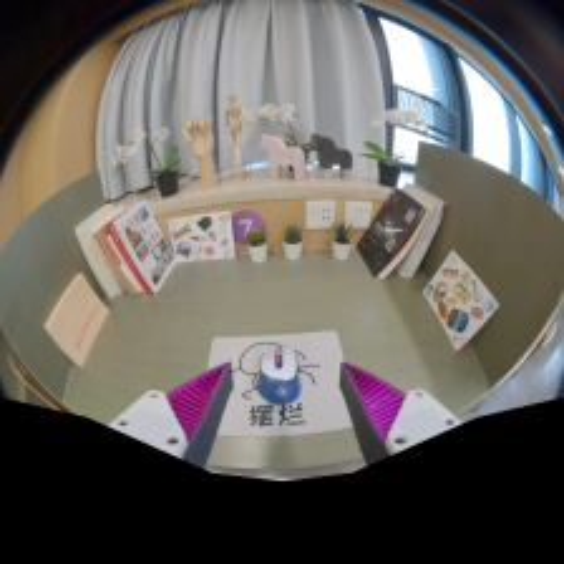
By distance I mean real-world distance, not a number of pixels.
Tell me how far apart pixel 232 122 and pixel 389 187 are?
55.8 cm

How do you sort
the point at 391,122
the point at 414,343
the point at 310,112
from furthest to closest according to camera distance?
the point at 310,112
the point at 391,122
the point at 414,343

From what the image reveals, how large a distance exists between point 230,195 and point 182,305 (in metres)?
0.331

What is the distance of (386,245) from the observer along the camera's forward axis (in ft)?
1.828

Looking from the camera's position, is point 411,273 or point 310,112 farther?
point 310,112

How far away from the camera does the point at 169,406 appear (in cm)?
8.4

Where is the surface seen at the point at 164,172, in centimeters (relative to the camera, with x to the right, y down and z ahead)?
(-38.3, -35.4, 57.8)

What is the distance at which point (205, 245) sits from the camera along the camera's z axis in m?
0.655

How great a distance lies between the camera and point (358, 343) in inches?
16.31

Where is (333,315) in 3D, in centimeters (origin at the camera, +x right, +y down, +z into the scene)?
(11.4, 7.7, 47.9)

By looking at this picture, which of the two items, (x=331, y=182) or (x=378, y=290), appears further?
(x=331, y=182)

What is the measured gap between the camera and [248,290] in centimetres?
55.5

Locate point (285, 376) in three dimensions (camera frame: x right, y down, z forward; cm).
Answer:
(0.5, 15.0, 32.6)

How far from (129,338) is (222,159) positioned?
0.748 metres

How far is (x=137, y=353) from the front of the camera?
15.61 inches

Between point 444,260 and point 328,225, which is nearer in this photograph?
point 444,260

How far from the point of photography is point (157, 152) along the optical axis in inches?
27.92

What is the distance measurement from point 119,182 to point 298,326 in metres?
1.043

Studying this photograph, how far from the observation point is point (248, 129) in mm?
750

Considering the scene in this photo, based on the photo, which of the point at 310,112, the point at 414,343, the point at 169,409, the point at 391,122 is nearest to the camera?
the point at 169,409

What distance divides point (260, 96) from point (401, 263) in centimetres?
86.8

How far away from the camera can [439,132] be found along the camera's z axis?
0.835 metres

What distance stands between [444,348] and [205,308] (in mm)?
571
